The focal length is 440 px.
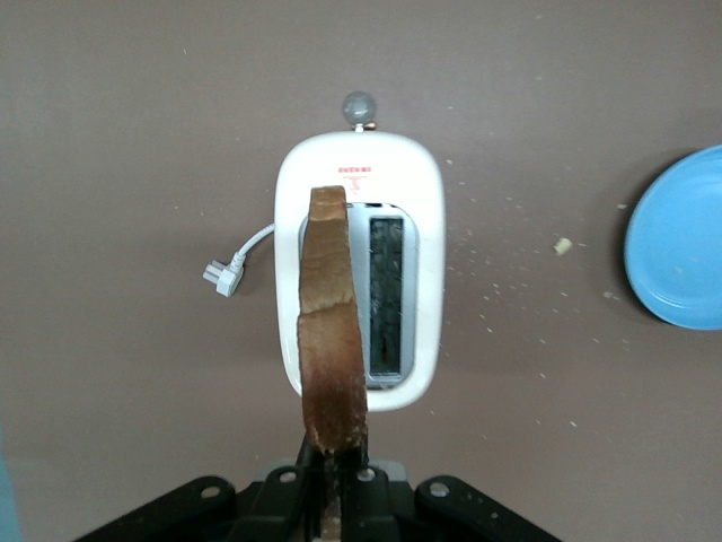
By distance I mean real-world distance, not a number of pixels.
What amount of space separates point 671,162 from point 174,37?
534 millimetres

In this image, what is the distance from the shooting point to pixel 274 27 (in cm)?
43.6

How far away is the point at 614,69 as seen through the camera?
44.0 centimetres

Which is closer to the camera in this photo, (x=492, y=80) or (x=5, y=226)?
(x=492, y=80)

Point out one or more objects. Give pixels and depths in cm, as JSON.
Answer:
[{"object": "slice", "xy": [332, 328], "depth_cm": 13.5}, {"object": "toaster", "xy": [424, 272], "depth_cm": 32.8}]

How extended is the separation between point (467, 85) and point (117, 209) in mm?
400

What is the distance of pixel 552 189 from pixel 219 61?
37.3cm

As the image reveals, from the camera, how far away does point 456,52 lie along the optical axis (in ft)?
1.441

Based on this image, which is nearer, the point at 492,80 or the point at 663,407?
the point at 492,80

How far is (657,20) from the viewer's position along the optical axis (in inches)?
16.91

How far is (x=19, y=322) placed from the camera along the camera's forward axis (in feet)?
1.694

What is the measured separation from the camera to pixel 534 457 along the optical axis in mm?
549

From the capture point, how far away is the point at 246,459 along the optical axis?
1.829 feet

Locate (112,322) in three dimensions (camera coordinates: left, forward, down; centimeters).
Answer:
(29.9, 51.5, 5.5)

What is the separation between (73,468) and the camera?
56.5cm

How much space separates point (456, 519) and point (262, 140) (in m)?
0.434

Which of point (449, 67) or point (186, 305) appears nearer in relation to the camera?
point (449, 67)

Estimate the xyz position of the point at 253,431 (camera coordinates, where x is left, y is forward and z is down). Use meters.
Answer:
(0.140, 0.548, 0.196)
